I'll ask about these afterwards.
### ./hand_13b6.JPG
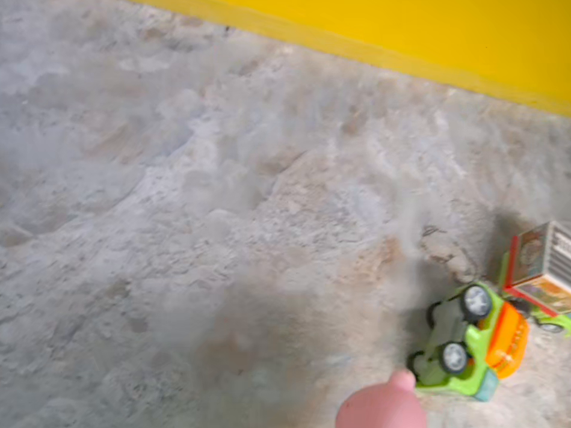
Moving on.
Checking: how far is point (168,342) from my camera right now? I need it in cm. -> Roughly 15.0 centimeters.
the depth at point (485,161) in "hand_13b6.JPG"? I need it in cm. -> It's 20.5 centimeters away.
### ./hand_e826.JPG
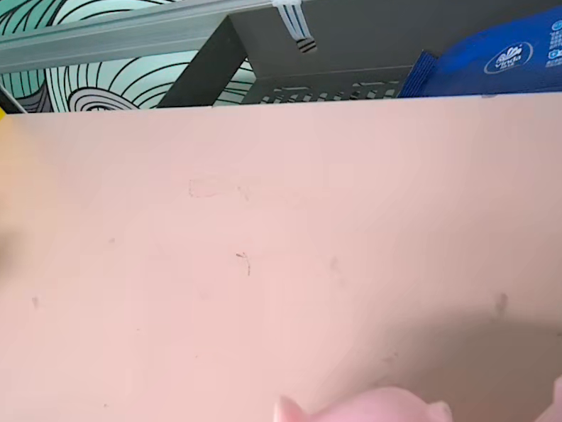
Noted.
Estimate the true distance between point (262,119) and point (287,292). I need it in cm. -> Approximately 10.2 centimeters.
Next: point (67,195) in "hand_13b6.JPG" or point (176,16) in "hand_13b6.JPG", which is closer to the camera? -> Point (67,195) in "hand_13b6.JPG", I think.
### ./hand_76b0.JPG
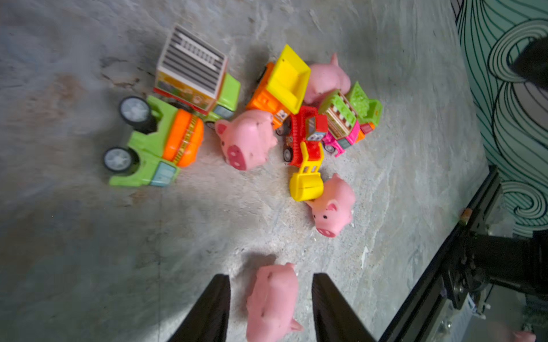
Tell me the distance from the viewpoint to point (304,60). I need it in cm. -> 19.1 centimeters or so.
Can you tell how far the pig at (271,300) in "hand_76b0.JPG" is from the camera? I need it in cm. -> It's 12.0 centimeters away.
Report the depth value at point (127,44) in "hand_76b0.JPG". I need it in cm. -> Somewhere near 11.5 centimeters.
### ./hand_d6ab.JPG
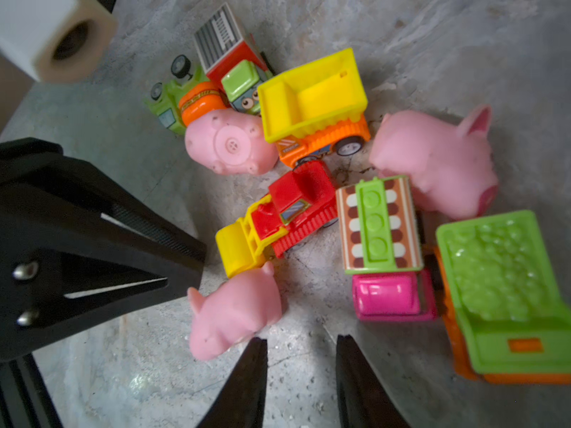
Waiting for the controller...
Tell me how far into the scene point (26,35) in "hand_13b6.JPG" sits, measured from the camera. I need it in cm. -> I'd estimate 17.9 centimeters.
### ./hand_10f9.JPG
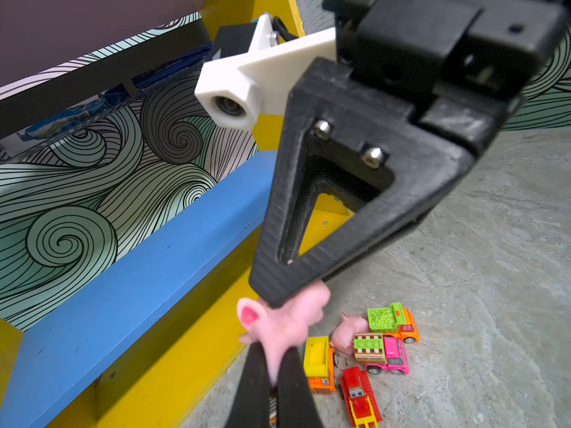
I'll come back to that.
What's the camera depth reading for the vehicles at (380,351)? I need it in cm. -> Its depth is about 24.4 centimeters.
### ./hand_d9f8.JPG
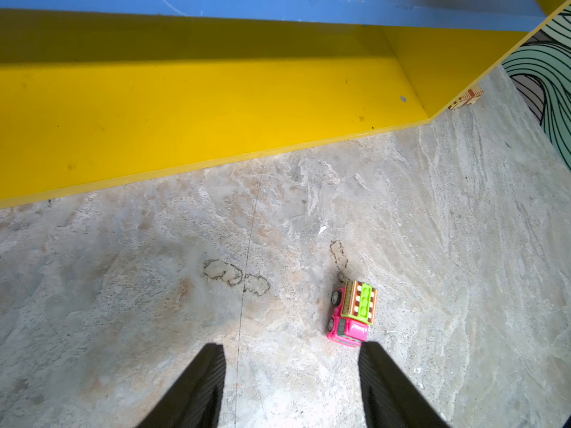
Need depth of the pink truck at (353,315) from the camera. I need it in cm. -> Somewhere near 19.2 centimeters.
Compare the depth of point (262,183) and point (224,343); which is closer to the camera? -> Point (224,343) is closer.
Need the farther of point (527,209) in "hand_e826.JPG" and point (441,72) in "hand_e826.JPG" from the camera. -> Point (441,72) in "hand_e826.JPG" is more distant.
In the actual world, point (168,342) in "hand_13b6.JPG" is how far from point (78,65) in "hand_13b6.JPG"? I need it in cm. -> About 10.4 centimeters, straight-line.
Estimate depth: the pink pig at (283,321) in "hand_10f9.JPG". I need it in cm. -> Approximately 9.2 centimeters.
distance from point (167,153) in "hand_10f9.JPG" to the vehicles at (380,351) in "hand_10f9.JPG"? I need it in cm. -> Close to 57.6 centimeters.
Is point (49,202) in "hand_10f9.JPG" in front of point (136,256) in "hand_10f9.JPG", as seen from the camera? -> No
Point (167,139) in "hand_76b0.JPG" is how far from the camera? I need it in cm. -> I'd estimate 9.9 centimeters.
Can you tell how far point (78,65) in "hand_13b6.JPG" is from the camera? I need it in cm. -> Point (78,65) in "hand_13b6.JPG" sits about 17.9 centimeters away.
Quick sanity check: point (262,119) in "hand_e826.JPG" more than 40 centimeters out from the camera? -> No
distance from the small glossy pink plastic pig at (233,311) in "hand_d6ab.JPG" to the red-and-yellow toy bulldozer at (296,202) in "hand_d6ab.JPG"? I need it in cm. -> 5.2 centimeters or so.
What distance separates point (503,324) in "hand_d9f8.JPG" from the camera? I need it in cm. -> 27.5 centimeters, roughly.
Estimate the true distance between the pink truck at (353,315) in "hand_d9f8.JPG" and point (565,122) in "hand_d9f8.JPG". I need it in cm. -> Straight line: 61.9 centimeters.
